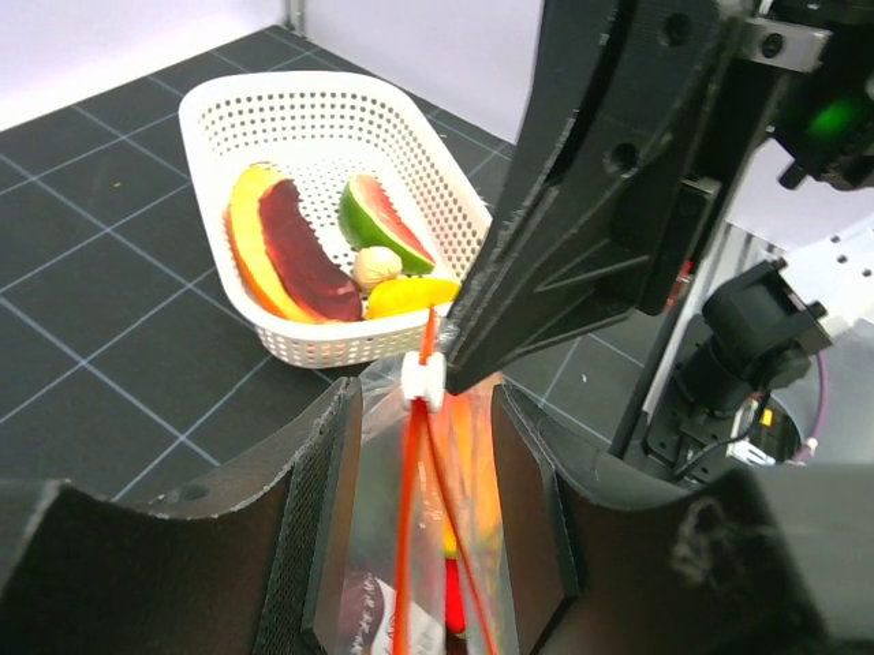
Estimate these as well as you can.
- Depth of the watermelon wedge at pixel (372, 221) from the viewer, in cm?
- ~51.9 cm
- quick check: the watermelon wedge at pixel (372, 221) left or right of the tool tip
- Left
